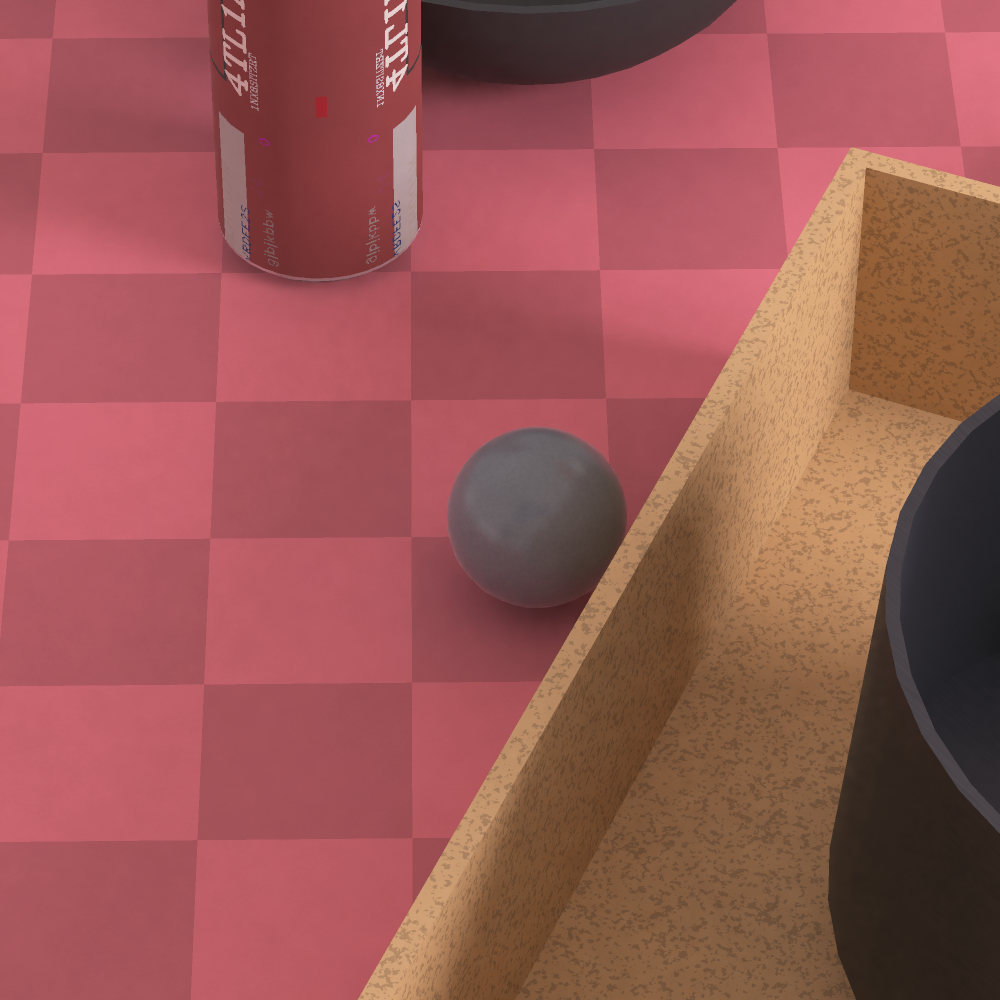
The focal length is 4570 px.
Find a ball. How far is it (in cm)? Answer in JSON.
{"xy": [536, 517], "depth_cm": 105.9}
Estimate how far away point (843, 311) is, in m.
1.110
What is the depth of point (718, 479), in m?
1.039
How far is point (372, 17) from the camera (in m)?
1.114
